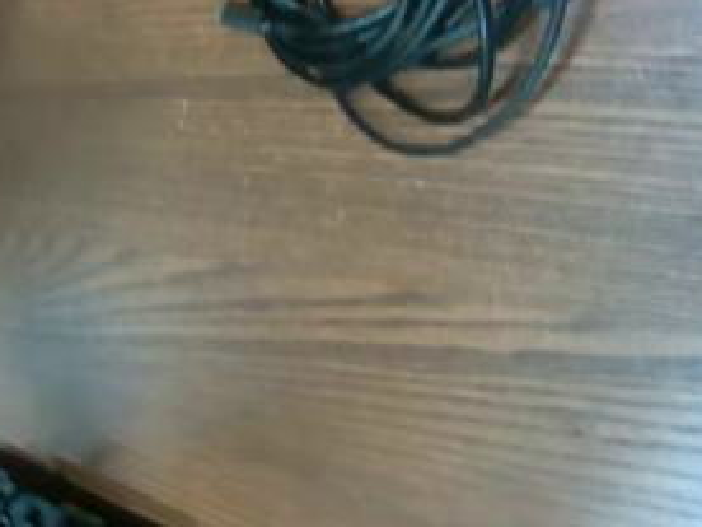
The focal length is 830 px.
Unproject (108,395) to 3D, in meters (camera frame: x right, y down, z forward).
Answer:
(-0.159, 0.086, 0.522)

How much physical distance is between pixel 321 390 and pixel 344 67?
6.43 inches

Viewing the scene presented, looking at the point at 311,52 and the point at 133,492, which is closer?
the point at 311,52

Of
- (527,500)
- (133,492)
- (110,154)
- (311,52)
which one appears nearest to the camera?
(311,52)

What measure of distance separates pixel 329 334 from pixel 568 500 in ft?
0.404

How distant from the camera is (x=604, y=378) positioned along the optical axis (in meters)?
0.311

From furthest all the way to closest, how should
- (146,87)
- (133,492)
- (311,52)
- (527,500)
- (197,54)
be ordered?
(133,492) > (146,87) > (197,54) > (527,500) > (311,52)

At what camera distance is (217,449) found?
46.8 cm

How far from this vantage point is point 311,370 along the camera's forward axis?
39.9 centimetres

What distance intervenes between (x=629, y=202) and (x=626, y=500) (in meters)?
0.116

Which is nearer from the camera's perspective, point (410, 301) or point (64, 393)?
point (410, 301)

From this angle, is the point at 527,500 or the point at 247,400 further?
the point at 247,400

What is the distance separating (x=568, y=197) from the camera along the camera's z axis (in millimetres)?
295

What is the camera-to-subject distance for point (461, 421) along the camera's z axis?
14.00 inches

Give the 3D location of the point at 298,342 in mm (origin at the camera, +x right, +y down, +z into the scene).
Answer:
(-26, 38, 399)

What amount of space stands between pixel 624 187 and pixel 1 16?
352mm

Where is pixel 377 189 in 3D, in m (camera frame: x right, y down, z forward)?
(0.010, -0.030, 0.341)

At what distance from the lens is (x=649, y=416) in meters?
0.305

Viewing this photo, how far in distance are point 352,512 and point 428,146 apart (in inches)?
7.80

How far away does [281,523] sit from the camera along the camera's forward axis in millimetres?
457

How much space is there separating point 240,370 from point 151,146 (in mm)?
125

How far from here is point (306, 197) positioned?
0.364 m

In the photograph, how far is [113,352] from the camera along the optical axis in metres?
0.499
